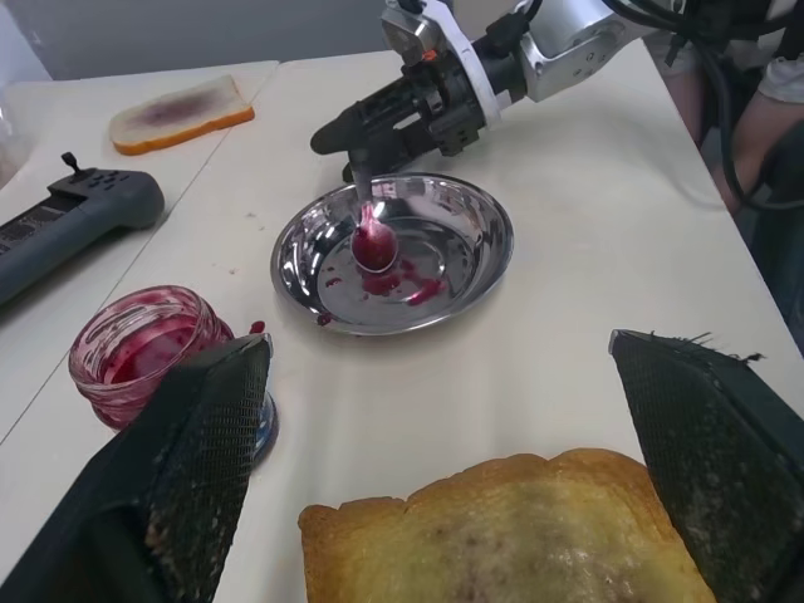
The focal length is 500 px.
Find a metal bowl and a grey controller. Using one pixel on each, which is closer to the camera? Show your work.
Metal bowl: pixel (454, 231), depth ≈ 31.6 cm
Grey controller: pixel (93, 201), depth ≈ 35.3 cm
Compare the depths: 31.6 < 35.3
Closer to the camera: metal bowl
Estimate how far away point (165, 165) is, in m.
0.464
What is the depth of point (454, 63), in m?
0.316
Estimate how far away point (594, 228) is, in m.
0.312
